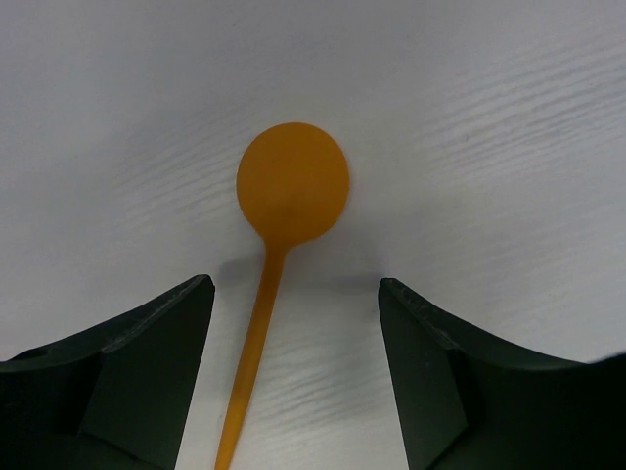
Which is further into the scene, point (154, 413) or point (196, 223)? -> Point (196, 223).
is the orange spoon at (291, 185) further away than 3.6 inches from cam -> Yep.
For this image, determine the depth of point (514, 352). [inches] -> ~3.0 inches.
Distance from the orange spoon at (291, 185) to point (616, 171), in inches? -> ~4.5 inches.
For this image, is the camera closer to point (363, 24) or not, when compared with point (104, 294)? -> Yep.
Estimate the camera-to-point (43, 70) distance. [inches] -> ~5.5 inches.
